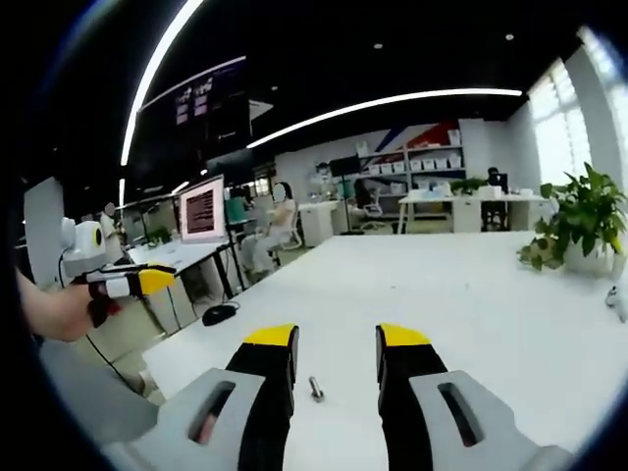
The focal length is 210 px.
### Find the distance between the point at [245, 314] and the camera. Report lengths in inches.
About 21.0 in

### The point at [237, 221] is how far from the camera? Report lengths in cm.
About 200.4 cm

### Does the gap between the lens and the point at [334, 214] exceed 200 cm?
Yes

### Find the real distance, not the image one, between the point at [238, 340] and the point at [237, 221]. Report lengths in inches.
About 70.8 in

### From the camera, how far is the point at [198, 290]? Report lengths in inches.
About 78.9 in

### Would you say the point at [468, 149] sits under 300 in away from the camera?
Yes

